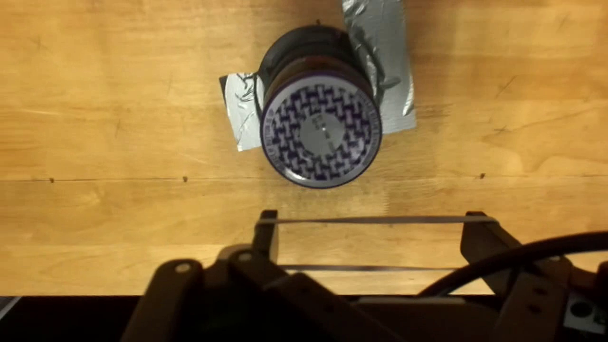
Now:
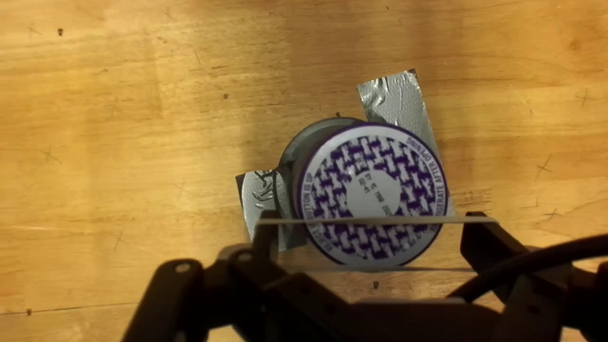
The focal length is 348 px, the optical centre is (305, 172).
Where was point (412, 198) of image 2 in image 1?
[352, 139]
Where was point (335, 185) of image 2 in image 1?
[292, 121]
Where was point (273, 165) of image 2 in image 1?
[254, 69]
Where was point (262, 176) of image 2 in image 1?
[244, 79]
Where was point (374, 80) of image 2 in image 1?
out of view
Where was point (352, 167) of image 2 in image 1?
[307, 108]
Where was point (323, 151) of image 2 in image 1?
[285, 93]
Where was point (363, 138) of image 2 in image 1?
[319, 86]
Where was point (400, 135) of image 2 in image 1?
[350, 87]
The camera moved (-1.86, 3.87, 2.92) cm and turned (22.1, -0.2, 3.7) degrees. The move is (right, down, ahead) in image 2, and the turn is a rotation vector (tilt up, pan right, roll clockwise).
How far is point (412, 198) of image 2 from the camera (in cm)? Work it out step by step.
Match in image 1: (352, 139)
Lens distortion: small
Corrected for the turn = (352, 139) rotated by (-22.1, 0.2, -3.7) degrees = (357, 273)
Shift in y = 273 - 198 = 75 px
Pixels from centre = 273 - 172 = 101 px
Depth = (focal length * move down - pixels from centre * move ahead) / shift = (348 * 3.87 - 101 * 2.92) / 75 = (1346.76 - 294.92) / 75 = 1051.84 / 75 = 14.0 cm
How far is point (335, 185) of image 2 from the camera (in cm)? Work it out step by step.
Match in image 1: (292, 121)
Lens distortion: small
Corrected for the turn = (292, 121) rotated by (-22.1, 0.2, -3.7) degrees = (294, 258)
Shift in y = 258 - 185 = 73 px
Pixels from centre = 258 - 172 = 86 px
Depth = (focal length * move down - pixels from centre * move ahead) / shift = (348 * 3.87 - 86 * 2.92) / 73 = (1346.76 - 251.12) / 73 = 1095.64 / 73 = 15.0 cm
